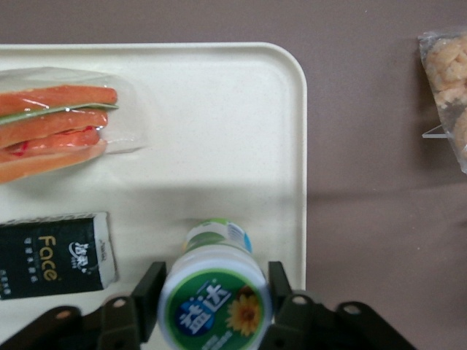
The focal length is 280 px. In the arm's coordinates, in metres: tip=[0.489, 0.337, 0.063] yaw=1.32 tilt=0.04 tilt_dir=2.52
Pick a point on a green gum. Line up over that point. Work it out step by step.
Green gum: pixel (214, 303)
Where the gripper would land: (219, 271)
Offset right in the picture ≈ -0.001 m
Offset up in the picture ≈ -0.004 m
Picture right, in the arm's axes = (cos(yaw), sin(yaw)) = (cos(1.32), sin(1.32)) = (0.248, 0.969)
Picture up, in the arm's axes = (-sin(yaw), cos(yaw)) = (-0.969, 0.248)
Move = offset right × picture right + offset up × picture up = -0.001 × (0.248, 0.969) + (-0.004) × (-0.969, 0.248) = (0.004, -0.002) m
Target = tip + move = (0.489, 0.337) + (0.004, -0.002) = (0.493, 0.335) m
Distance to move = √(0.004² + (-0.002)²) = 0.004 m
Lined up already (within 0.02 m)? 0.004 < 0.02, so yes
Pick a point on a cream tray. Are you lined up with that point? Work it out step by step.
Cream tray: pixel (219, 131)
Where the gripper would land: (219, 271)
Offset right in the picture ≈ -0.001 m
Offset up in the picture ≈ 0.081 m
Picture right, in the arm's axes = (cos(yaw), sin(yaw)) = (cos(1.32), sin(1.32)) = (0.248, 0.969)
Picture up, in the arm's axes = (-sin(yaw), cos(yaw)) = (-0.969, 0.248)
Move = offset right × picture right + offset up × picture up = -0.001 × (0.248, 0.969) + 0.081 × (-0.969, 0.248) = (-0.079, 0.019) m
Target = tip + move = (0.489, 0.337) + (-0.079, 0.019) = (0.410, 0.356) m
Distance to move = √((-0.079)² + 0.019²) = 0.081 m
Lined up (within 0.02 m)? 0.081 ≥ 0.02, so no
